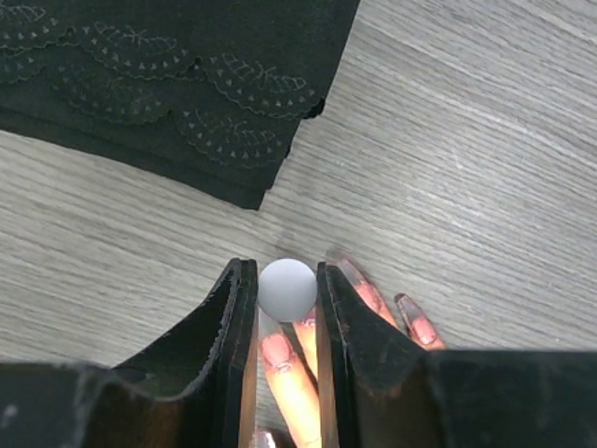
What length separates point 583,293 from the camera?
0.212m

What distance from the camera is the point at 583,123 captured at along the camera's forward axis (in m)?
0.186

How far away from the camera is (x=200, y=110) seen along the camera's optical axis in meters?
0.157

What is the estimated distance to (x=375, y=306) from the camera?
0.622ft

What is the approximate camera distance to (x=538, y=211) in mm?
197

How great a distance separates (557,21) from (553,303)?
0.349 feet

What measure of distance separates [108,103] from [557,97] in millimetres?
147

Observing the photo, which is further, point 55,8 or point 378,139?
point 378,139

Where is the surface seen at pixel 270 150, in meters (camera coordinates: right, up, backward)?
(-0.008, 0.022, -0.160)

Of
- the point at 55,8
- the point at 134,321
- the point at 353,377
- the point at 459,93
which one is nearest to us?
the point at 353,377

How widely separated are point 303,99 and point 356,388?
0.098 meters

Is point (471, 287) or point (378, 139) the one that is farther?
point (471, 287)

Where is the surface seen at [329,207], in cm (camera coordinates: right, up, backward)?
(1.1, 0.6, -18.9)

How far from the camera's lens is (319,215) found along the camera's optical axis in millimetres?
190

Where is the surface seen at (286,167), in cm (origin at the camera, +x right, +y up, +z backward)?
(-0.4, 1.9, -18.3)

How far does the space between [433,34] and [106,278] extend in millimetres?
139

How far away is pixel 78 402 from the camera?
0.036 meters

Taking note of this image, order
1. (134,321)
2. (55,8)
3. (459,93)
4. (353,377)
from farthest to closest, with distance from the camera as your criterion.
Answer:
(134,321), (459,93), (55,8), (353,377)

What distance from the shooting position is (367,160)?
0.604 ft

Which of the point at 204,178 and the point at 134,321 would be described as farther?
the point at 134,321

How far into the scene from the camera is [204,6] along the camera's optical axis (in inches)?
5.88

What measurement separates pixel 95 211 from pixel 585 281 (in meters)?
0.185

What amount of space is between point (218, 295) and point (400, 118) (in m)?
0.095
